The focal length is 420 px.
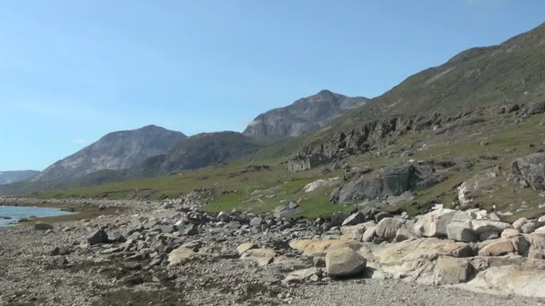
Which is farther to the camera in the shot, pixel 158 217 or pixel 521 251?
pixel 158 217

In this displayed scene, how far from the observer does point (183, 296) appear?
23.0 metres

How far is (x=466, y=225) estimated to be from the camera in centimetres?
2581

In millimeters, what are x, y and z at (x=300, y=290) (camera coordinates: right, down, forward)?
(1527, 7500, 22854)

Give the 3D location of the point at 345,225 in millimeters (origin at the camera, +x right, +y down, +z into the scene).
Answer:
(6656, 6669, 37985)

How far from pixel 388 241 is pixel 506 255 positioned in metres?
10.1

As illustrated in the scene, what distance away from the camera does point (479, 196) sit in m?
35.4

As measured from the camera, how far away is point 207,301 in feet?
72.1

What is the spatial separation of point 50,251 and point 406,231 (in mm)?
31674

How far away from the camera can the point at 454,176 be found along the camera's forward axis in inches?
1794

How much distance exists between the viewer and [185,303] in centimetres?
2172

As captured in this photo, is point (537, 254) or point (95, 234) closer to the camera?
point (537, 254)

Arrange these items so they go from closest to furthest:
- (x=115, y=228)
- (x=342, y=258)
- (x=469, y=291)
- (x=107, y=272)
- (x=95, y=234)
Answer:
(x=469, y=291) → (x=342, y=258) → (x=107, y=272) → (x=95, y=234) → (x=115, y=228)

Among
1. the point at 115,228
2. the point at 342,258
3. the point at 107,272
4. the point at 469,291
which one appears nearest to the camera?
the point at 469,291

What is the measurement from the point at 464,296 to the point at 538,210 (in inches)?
495

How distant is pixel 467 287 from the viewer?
2080 centimetres

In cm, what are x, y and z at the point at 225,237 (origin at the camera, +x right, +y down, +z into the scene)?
(-454, 835, 4187)

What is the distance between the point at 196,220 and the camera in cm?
5441

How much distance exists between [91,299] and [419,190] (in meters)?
34.0

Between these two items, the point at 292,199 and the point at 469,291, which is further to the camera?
the point at 292,199

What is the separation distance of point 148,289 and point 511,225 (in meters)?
22.5

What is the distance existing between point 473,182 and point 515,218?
36.9ft

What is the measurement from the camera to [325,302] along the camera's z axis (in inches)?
800
